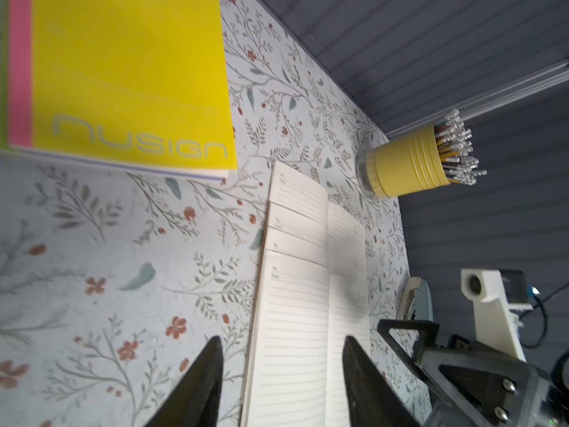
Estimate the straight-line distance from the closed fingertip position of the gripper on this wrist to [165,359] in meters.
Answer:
0.145

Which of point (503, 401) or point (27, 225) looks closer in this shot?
point (27, 225)

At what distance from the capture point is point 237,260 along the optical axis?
0.839 ft

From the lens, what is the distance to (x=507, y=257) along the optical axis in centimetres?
59.0

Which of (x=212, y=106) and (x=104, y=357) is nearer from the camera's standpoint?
(x=104, y=357)

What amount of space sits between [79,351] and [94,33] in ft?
0.677

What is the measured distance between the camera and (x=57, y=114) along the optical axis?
149mm

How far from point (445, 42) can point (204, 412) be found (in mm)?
692

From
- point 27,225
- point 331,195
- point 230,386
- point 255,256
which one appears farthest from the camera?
point 331,195

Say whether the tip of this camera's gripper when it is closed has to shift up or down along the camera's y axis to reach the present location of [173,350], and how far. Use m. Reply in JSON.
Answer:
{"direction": "down", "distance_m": 0.054}

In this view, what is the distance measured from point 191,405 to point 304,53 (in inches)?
20.61

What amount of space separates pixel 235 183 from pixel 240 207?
27 mm

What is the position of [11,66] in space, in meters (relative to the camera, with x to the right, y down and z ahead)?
(-0.160, -0.080, 0.138)

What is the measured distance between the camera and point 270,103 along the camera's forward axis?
353 mm

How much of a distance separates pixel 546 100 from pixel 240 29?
74.6 cm

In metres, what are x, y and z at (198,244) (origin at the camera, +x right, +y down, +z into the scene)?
(-0.082, 0.028, 0.227)

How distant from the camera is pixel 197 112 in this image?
21.5cm

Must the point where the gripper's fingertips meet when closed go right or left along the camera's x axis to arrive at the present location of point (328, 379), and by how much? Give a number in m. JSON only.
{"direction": "right", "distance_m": 0.060}

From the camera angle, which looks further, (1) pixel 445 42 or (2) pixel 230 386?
(1) pixel 445 42

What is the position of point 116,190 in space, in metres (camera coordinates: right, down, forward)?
(-0.131, -0.017, 0.185)

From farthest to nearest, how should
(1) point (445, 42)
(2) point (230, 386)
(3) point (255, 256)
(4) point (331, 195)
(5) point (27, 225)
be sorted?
(1) point (445, 42), (4) point (331, 195), (3) point (255, 256), (2) point (230, 386), (5) point (27, 225)

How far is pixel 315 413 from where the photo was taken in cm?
29.6

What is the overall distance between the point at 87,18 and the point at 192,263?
19.0 cm

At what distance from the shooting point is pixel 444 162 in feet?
1.396

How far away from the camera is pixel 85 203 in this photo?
17.0 centimetres

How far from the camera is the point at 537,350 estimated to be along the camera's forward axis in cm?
53.2

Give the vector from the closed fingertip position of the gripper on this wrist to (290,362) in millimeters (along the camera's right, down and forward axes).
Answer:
(7, 113, 187)
